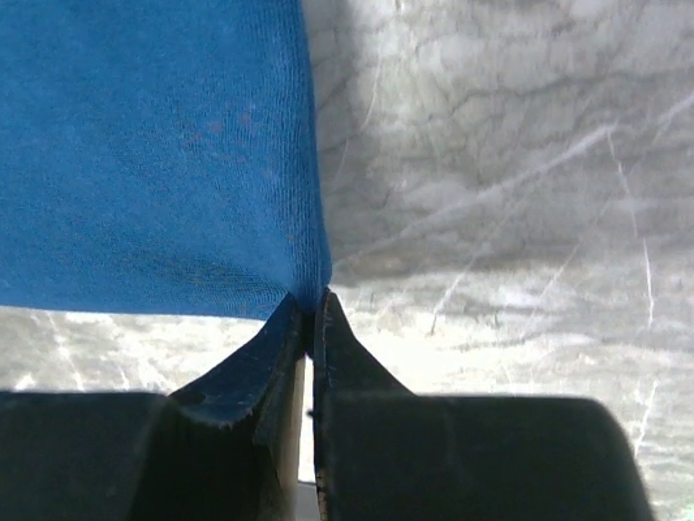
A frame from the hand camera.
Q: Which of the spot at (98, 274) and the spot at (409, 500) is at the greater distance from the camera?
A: spot at (98, 274)
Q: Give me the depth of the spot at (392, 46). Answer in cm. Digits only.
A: 9.7
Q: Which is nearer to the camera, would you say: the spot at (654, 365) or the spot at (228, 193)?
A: spot at (228, 193)
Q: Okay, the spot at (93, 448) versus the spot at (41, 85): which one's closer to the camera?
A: spot at (93, 448)
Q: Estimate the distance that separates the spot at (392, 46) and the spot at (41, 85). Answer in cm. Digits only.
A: 7.6
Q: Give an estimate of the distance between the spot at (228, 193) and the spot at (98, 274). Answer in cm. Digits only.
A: 6.8
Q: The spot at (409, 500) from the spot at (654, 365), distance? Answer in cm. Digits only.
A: 15.7
